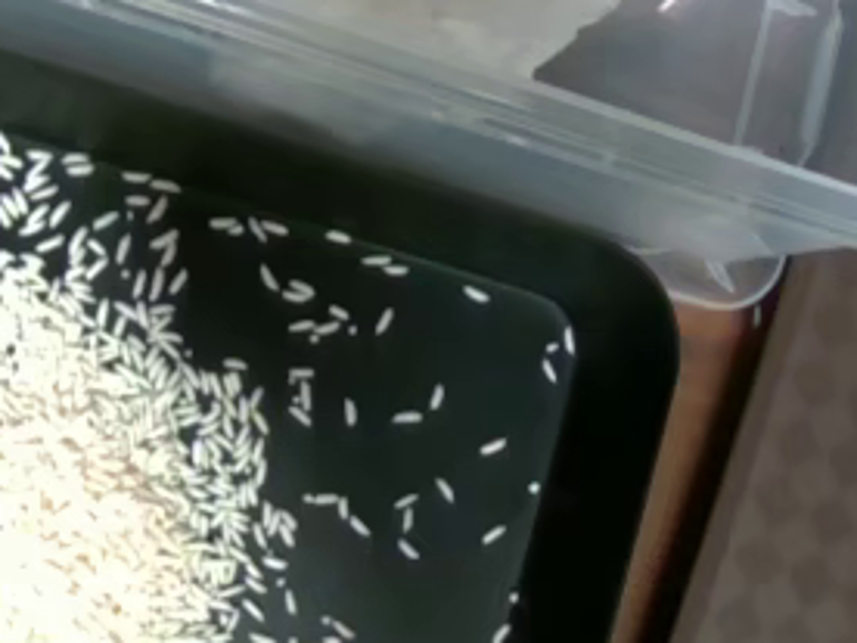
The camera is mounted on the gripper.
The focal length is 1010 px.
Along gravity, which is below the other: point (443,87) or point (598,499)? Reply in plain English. Of point (443,87) and point (598,499), point (598,499) is lower.
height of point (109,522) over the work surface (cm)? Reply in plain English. Measured up from the work surface, point (109,522) is at 0.0 cm.
